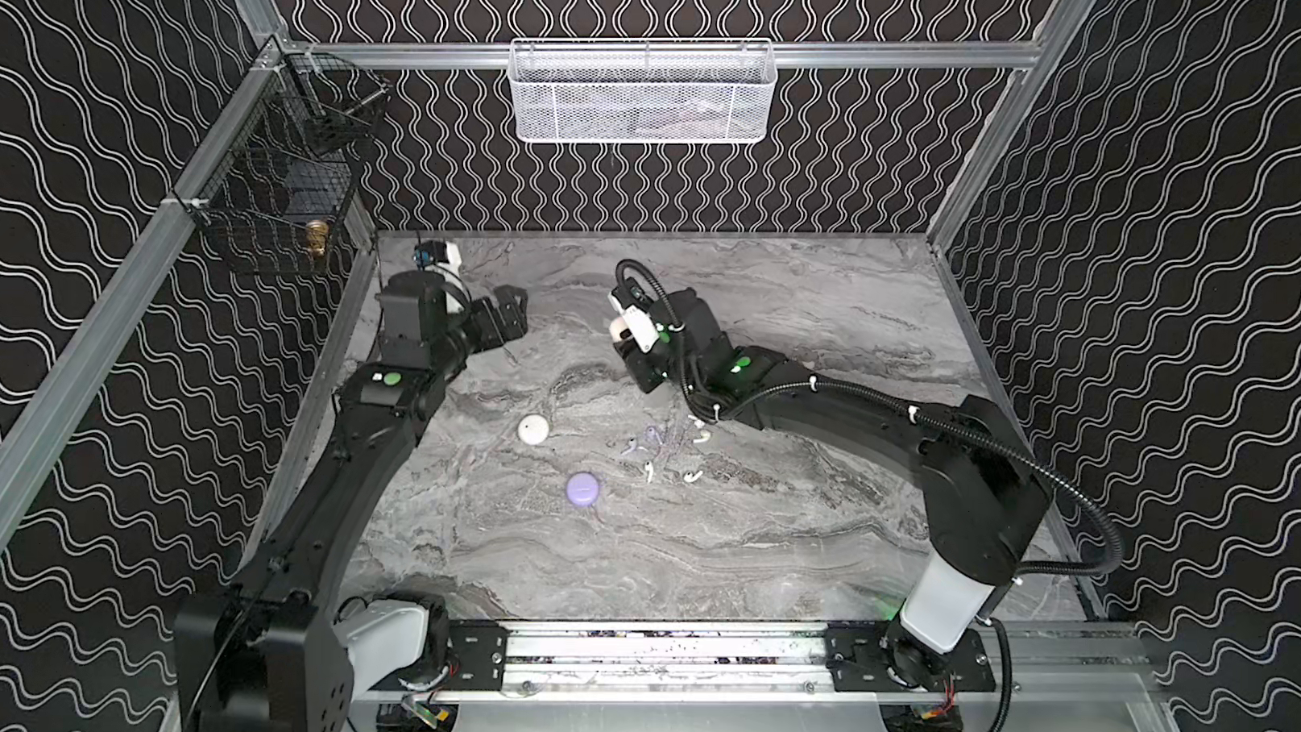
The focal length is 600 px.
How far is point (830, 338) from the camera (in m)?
1.08
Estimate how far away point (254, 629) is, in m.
0.43
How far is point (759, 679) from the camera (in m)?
0.75
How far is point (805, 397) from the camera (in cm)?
58.3
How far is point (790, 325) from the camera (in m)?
1.09
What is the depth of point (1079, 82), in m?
0.89
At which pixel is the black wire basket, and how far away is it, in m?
(279, 182), 0.943 m
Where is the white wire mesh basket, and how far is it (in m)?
(695, 98), 0.963 m
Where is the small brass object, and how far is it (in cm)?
(318, 230), 83.4 cm
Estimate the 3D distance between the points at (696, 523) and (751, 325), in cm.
37.7
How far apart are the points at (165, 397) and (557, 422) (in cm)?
51.7
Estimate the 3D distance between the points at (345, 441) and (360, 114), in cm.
61.2
